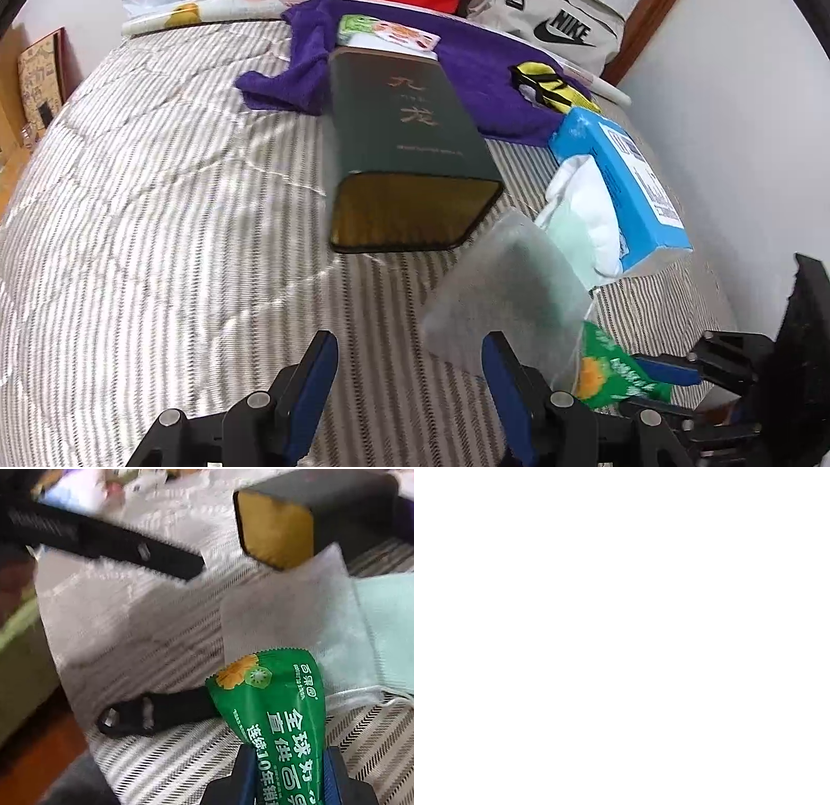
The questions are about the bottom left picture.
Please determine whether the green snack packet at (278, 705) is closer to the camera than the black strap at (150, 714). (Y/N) Y
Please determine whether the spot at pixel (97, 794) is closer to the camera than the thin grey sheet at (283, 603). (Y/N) N
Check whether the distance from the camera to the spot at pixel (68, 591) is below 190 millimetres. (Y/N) N
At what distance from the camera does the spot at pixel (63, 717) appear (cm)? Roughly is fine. 102 centimetres.
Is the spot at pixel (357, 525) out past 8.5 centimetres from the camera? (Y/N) Y
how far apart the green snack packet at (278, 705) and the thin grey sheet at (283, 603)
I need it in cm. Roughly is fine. Estimated: 8 centimetres.
